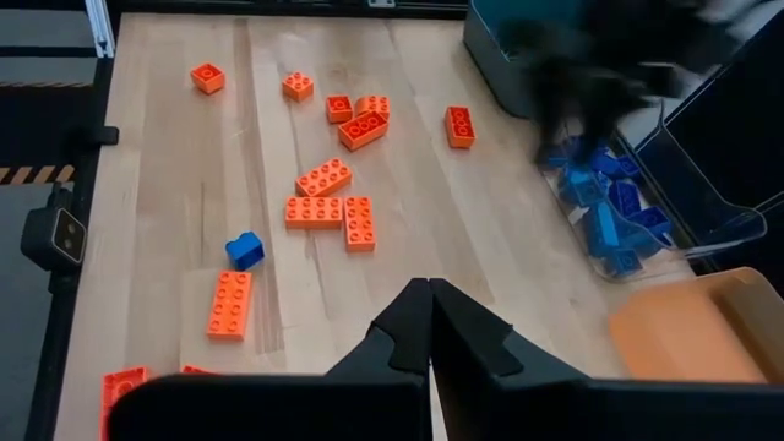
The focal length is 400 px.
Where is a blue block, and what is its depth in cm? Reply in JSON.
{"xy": [243, 249], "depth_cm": 40.2}
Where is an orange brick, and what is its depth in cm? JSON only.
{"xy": [233, 289], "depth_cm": 39.0}
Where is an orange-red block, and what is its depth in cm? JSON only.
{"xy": [461, 135], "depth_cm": 56.4}
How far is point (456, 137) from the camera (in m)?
0.561
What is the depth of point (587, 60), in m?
0.306
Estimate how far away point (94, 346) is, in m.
0.358
